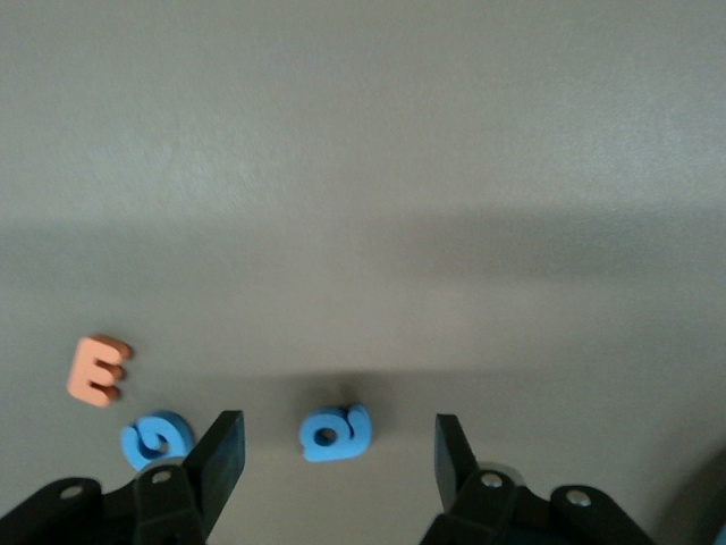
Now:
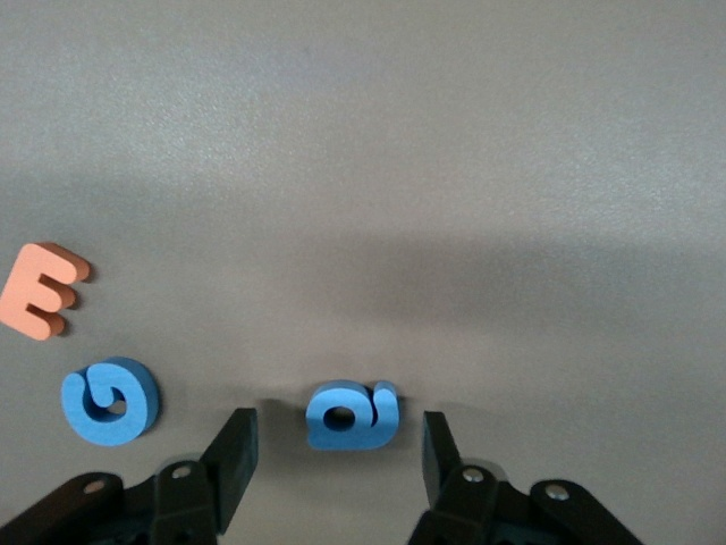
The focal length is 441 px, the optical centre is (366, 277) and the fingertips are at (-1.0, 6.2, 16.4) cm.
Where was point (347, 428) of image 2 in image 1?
[332, 443]
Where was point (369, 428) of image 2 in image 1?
[348, 441]
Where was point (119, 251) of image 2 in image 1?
[147, 331]
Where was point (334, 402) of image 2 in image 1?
[318, 425]
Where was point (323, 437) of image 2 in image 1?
[316, 451]
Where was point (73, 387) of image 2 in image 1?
[129, 437]
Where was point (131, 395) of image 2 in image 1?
[171, 438]
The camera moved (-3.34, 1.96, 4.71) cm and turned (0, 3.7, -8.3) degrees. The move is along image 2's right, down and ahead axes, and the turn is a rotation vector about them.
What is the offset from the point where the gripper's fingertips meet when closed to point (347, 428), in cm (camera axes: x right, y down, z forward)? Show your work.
Same point in image 1: (332, 443)
Lens distortion: small
With the camera's turn undone = (332, 443) rotated by (0, -3.7, 8.3) degrees = (279, 436)
Parallax in x = 279 − 347 = -68 px
Pixels from centre = 279 − 366 = -87 px
Depth = (focal length × move right − pixels from centre × move ahead) ÷ parallax = (441 × (-3.34) − (-87) × 4.71) ÷ (-68) = (-1472.94 − (-409.77)) ÷ (-68) = -1063.17 ÷ (-68) = 15.6 cm
Right of the camera = (x − centre x) × depth ÷ focal length = (347 − 366) × 15.6 ÷ 441 = -0.7 cm
Down from the camera = (y − centre y) × depth ÷ focal length = (428 − 277) × 15.6 ÷ 441 = 5.3 cm
Offset = (right, down, depth) − fingertips = (-0.7, 5.3, 15.6) − (-1.0, 6.2, 16.4) = (0.3, -0.9, -0.8) cm
If I closed now, would that point be between the fingertips? yes
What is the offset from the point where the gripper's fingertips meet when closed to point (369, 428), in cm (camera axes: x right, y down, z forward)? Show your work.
Same point in image 1: (348, 441)
Lens distortion: small
With the camera's turn undone = (348, 441) rotated by (0, -3.7, 8.3) degrees = (296, 436)
Parallax in x = 296 − 369 = -73 px
Pixels from centre = 296 − 366 = -70 px
Depth = (focal length × move right − pixels from centre × move ahead) ÷ parallax = (441 × (-3.34) − (-70) × 4.71) ÷ (-73) = (-1472.94 − (-329.7)) ÷ (-73) = -1143.24 ÷ (-73) = 15.7 cm
Right of the camera = (x − centre x) × depth ÷ focal length = (369 − 366) × 15.7 ÷ 441 = 0.1 cm
Down from the camera = (y − centre y) × depth ÷ focal length = (428 − 277) × 15.7 ÷ 441 = 5.4 cm
Offset = (right, down, depth) − fingertips = (0.1, 5.4, 15.7) − (-1.0, 6.2, 16.4) = (1.1, -0.8, -0.7) cm
If I closed now, would that point be between the fingertips? yes
